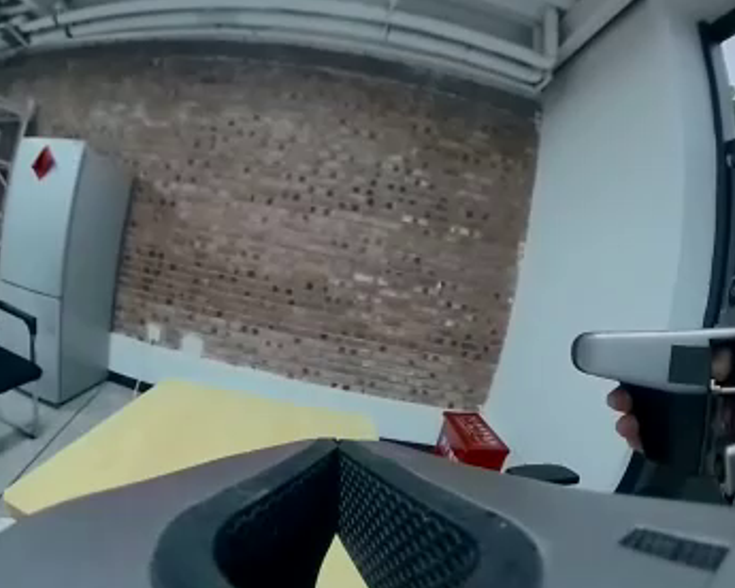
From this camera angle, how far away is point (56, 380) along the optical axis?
126.8 centimetres

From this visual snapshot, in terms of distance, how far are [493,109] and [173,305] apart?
2.45m

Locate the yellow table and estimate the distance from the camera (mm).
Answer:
(180, 435), 558 mm

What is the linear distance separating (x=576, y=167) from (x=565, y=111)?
43.1 cm

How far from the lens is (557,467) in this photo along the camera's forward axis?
29.80 inches

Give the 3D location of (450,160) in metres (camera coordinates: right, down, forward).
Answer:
(0.530, -0.830, 1.906)

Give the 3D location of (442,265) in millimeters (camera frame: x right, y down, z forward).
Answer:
(461, -176, 1964)

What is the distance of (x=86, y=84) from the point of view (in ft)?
5.18

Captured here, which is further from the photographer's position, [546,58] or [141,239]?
[141,239]

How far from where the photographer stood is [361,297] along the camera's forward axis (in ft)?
6.37

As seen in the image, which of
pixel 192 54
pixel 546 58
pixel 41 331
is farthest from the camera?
pixel 192 54

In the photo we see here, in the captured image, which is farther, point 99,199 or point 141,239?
point 141,239

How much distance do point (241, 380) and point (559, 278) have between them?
197.0 centimetres

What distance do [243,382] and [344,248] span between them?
1.07m

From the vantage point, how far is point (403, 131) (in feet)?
6.12

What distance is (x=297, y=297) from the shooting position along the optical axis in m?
1.91

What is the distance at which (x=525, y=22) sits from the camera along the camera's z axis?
1558 mm

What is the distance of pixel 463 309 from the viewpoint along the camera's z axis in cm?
200.3
